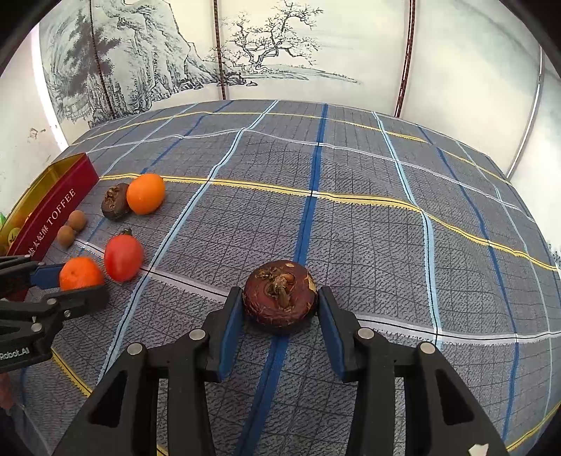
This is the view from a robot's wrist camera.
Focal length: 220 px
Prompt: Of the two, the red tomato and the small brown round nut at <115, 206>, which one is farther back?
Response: small brown round nut

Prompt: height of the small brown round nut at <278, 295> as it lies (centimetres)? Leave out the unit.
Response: 3

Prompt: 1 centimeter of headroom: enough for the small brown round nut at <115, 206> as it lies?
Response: Nope.

